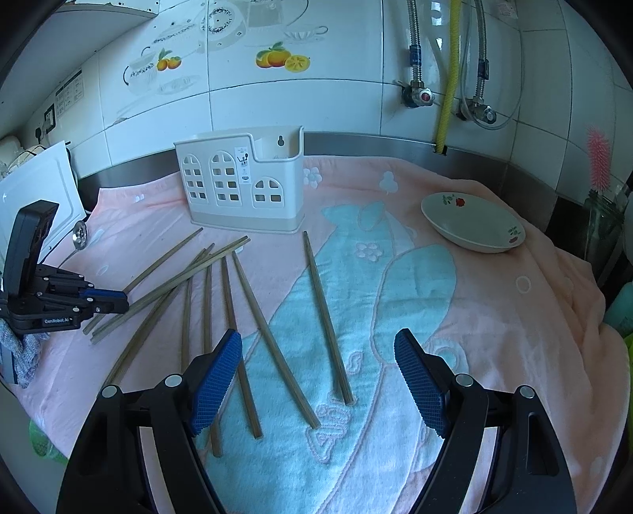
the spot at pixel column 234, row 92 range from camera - 35 centimeters
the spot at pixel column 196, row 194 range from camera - 33 centimeters
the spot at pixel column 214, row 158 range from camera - 28 centimeters
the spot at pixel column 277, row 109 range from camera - 38 centimeters
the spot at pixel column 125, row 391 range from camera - 15 centimeters
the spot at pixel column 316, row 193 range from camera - 44 centimeters
